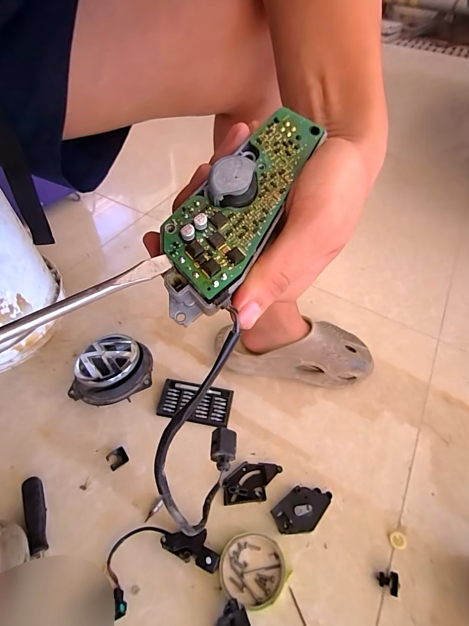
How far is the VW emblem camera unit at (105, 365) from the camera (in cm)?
56.5
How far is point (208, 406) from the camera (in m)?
0.553
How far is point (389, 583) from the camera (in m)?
0.414
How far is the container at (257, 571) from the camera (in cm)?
42.5
